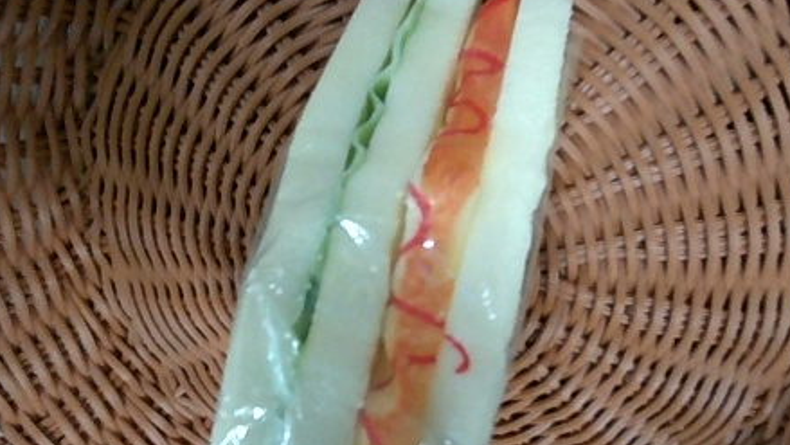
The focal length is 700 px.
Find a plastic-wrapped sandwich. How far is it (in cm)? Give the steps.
Location: (368, 361)
Edge pixels: (242, 291), (509, 346)
Apparent span = sqrt((509 - 242)**2 + (346 - 291)**2) = 273 px
Actual span ~ 4.9 cm
Distance from the camera = focal length * actual span / apparent span = 700 * 4.9 / 273 = 12.6 cm
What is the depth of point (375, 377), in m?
0.12
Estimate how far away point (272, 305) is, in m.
0.12
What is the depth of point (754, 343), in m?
0.19
